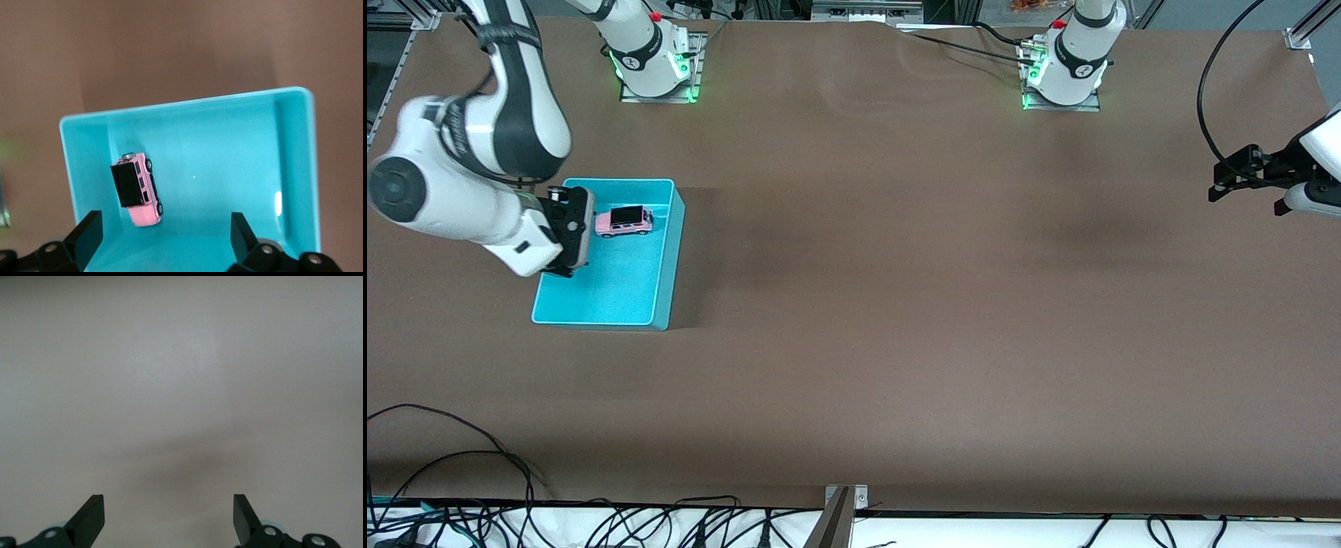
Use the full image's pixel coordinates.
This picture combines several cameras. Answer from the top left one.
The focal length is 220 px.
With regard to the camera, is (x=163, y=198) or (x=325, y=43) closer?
(x=325, y=43)

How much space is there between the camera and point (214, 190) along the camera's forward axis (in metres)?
0.367

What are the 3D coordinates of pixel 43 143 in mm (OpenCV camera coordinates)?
(-281, 14, 439)

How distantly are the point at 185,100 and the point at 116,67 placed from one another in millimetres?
136

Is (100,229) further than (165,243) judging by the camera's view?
No

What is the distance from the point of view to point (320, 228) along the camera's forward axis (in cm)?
33.6

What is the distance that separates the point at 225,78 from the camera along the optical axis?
0.342 m

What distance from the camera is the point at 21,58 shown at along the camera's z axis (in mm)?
426

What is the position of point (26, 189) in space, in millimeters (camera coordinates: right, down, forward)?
(-333, 111, 464)

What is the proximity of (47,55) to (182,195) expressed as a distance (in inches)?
14.31

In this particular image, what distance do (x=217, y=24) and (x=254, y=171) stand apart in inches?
9.21

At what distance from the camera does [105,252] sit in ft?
1.193

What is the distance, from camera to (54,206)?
0.452m

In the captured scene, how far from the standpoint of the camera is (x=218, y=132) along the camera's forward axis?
1.157 feet

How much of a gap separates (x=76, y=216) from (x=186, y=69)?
11.00 inches

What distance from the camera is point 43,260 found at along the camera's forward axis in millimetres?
98

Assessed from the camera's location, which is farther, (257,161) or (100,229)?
(257,161)

